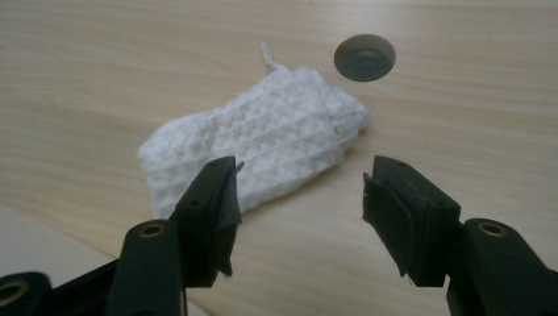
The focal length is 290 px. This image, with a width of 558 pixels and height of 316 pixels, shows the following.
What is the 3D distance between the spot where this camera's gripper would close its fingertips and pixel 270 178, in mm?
85

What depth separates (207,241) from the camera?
0.071 meters

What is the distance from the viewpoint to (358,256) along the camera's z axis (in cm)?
18.8

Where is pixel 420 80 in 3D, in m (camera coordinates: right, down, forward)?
(0.112, -0.060, 0.224)

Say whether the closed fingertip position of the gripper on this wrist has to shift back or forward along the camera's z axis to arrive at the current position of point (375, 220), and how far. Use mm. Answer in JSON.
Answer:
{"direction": "back", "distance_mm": 18}

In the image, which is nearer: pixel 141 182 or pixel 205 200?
pixel 205 200

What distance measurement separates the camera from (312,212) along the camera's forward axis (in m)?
0.204

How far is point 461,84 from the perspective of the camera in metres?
0.216

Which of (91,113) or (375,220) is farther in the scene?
(91,113)

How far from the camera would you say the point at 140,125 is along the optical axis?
262mm

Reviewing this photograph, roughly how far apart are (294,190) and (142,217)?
0.123 meters

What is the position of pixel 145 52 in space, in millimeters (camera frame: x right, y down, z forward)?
(-138, -110, 295)

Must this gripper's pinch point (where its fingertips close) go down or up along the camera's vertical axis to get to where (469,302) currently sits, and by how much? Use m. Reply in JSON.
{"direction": "down", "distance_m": 0.026}

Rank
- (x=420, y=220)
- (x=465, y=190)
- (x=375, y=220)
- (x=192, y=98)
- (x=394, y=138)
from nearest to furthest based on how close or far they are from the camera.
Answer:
(x=420, y=220) < (x=375, y=220) < (x=465, y=190) < (x=394, y=138) < (x=192, y=98)

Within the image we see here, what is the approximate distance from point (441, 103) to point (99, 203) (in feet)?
0.939

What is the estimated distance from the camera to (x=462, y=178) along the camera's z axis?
19.2 cm

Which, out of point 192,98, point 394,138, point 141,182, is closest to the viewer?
point 394,138

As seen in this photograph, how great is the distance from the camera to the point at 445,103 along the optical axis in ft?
0.699

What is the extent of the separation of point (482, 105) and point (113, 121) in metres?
0.311

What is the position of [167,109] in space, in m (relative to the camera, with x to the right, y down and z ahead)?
(-0.102, -0.044, 0.262)

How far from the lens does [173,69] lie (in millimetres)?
279

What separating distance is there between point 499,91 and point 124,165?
304 mm

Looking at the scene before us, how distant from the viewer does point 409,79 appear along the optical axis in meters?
0.226

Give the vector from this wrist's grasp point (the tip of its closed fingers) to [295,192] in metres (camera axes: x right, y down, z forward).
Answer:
(0.004, 0.019, 0.099)

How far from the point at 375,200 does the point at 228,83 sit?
0.200 m

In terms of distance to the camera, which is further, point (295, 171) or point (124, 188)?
point (124, 188)
